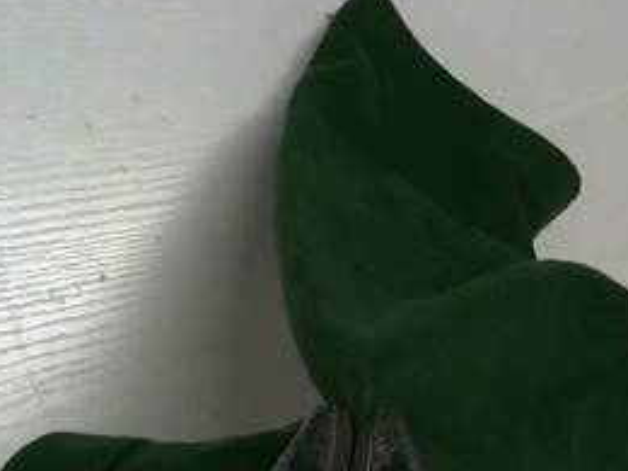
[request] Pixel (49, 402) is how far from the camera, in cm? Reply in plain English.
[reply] 32.7 cm from the camera.
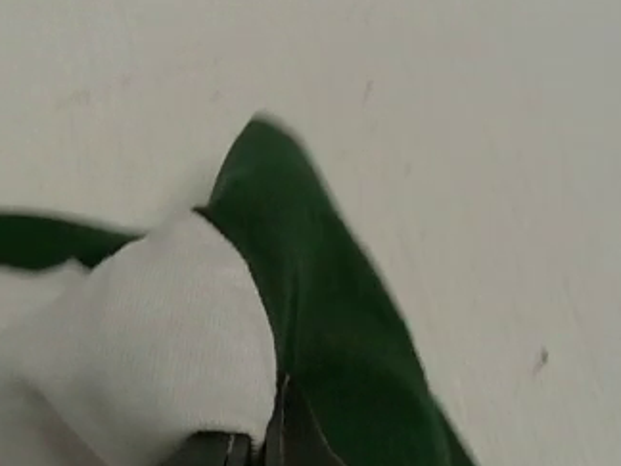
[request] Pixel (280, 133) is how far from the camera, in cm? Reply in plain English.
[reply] 28.6 cm from the camera.
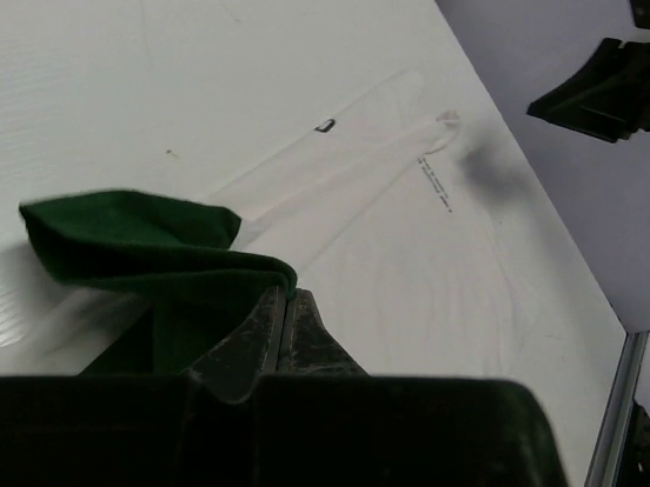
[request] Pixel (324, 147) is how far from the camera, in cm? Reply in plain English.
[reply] 44.3 cm from the camera.
